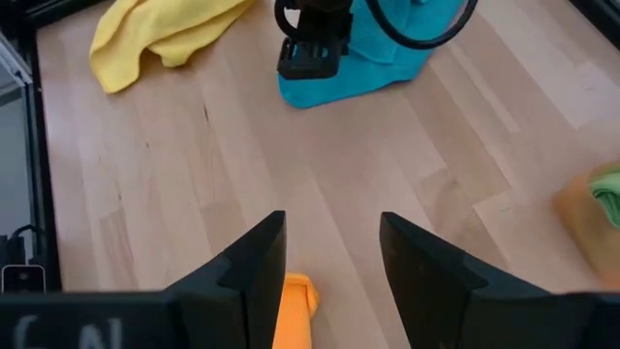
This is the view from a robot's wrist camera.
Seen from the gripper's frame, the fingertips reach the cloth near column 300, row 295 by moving 0.019 meters left, 0.162 meters down and 0.152 meters forward.
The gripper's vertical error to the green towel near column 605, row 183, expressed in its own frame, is 0.041 meters down.
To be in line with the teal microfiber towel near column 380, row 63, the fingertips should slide 0.080 meters right.
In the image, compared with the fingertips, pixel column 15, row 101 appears higher.
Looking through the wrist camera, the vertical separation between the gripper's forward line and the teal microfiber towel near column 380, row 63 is 0.049 meters up.
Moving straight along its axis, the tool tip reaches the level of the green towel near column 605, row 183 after 0.144 meters.
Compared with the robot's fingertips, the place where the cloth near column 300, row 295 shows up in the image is lower.
